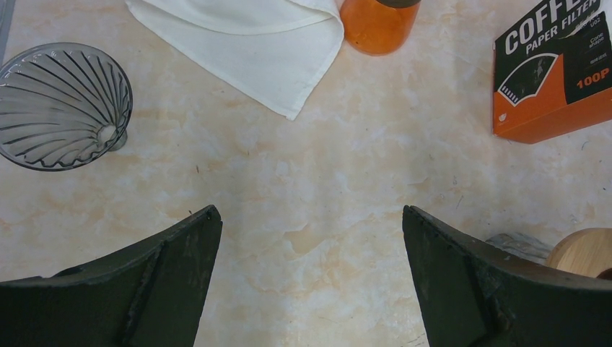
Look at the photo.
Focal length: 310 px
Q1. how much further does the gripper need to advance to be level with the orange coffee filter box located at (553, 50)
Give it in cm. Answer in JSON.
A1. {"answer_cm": 21.3}

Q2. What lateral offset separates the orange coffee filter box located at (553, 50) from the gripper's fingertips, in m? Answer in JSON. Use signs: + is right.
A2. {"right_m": 0.244}

